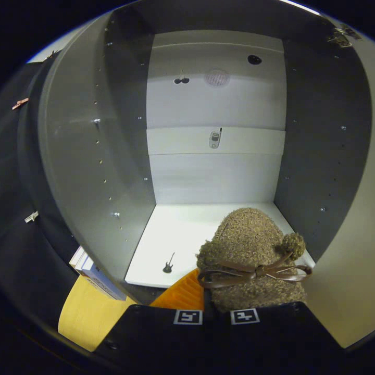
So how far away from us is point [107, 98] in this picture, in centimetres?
about 7.5 cm
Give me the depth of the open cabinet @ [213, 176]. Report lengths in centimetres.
about 15.7 cm
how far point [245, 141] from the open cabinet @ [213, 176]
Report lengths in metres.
about 0.047 m
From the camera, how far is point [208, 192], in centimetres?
about 16.6 cm
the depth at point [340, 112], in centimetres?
about 5.6 cm
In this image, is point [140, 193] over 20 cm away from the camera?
nope
